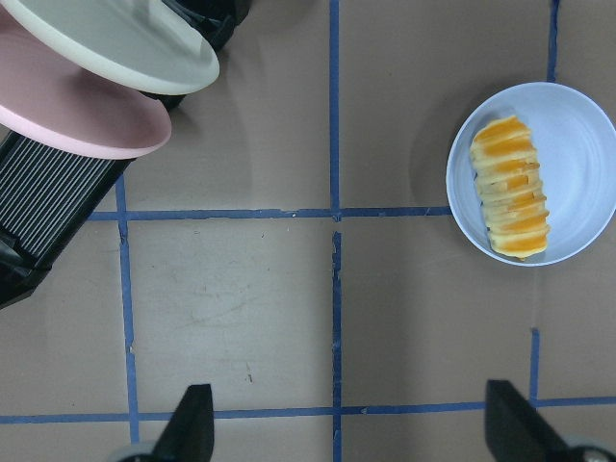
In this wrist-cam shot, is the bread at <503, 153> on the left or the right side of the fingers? right
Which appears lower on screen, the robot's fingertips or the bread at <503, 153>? the robot's fingertips
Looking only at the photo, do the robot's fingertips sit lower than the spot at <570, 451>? no
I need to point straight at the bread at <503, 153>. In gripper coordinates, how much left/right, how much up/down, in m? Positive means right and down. (0.186, -0.105)
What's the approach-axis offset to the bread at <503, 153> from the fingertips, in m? 0.318
